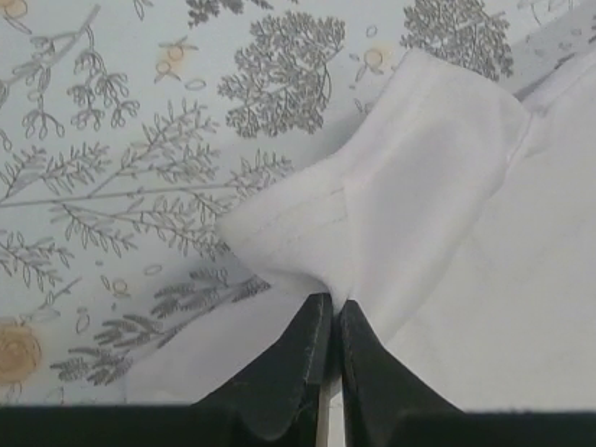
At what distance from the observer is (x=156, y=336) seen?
0.265 meters

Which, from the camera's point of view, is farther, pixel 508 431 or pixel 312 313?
pixel 312 313

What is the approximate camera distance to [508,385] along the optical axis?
0.279 meters

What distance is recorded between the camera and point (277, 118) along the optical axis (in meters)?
0.276

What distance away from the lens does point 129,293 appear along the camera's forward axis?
265 millimetres

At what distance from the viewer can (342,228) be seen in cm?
17.9

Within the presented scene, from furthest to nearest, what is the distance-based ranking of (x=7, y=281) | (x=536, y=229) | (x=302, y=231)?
(x=536, y=229), (x=7, y=281), (x=302, y=231)

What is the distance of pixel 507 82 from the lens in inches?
11.32

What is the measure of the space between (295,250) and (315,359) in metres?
0.078

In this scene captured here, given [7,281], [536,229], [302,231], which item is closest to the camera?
[302,231]

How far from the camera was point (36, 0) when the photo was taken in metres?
0.268

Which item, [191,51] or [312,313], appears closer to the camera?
[312,313]

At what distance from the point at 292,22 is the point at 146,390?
0.187 meters

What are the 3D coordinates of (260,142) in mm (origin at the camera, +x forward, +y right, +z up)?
(274, -17, 39)

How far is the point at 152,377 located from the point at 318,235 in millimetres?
132

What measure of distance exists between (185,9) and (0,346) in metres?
0.176

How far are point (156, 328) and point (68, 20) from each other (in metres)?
0.147

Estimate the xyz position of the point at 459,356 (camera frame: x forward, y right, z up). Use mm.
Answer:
(277, 81, -67)

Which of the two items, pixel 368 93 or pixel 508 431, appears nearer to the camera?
pixel 508 431

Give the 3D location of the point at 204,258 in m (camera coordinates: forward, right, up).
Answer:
(0.269, -0.043, -0.017)

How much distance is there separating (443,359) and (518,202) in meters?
0.089

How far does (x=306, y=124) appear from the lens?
10.89 inches

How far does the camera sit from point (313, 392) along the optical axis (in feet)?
0.280
